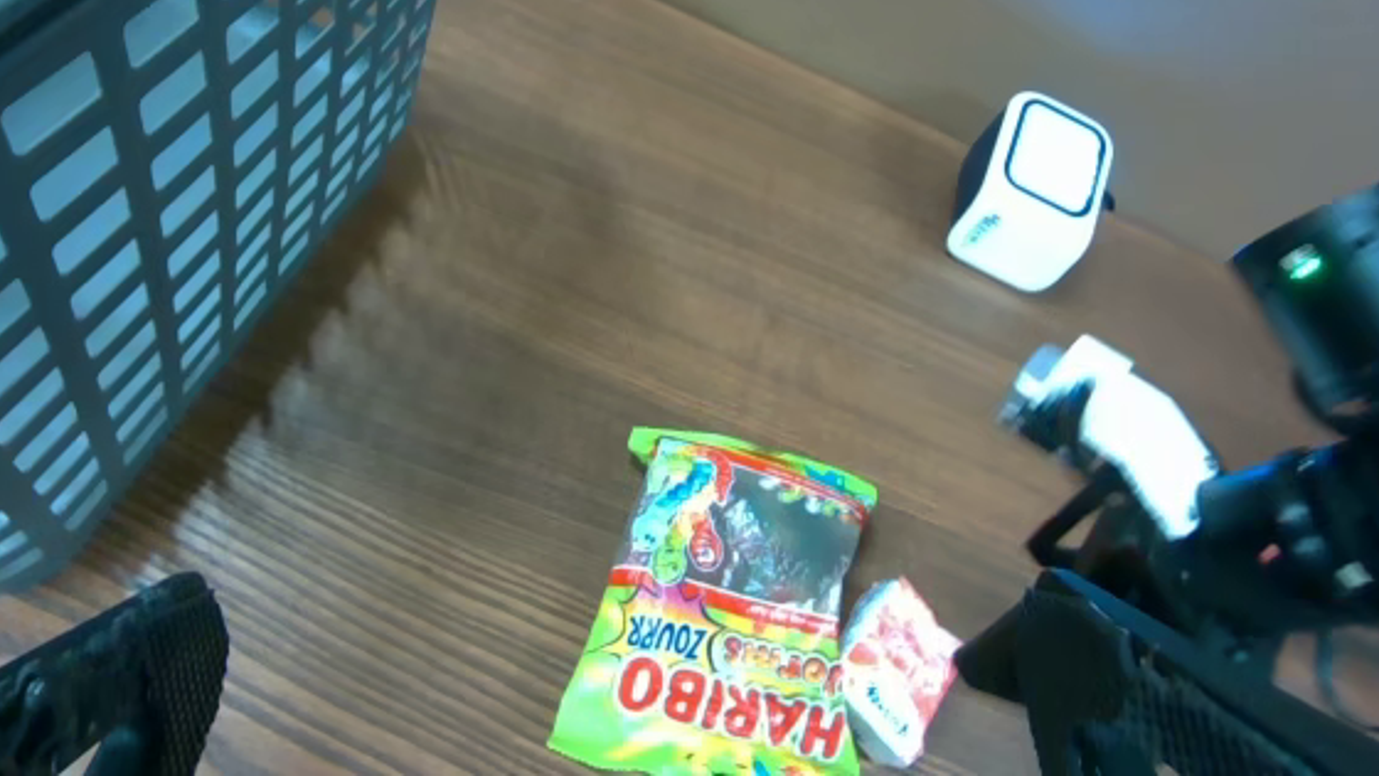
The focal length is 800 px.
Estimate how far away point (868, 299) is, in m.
0.558
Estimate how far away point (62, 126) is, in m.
0.176
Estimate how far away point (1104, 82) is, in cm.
63.1
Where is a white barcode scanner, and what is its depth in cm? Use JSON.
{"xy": [1035, 168], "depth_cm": 57.9}
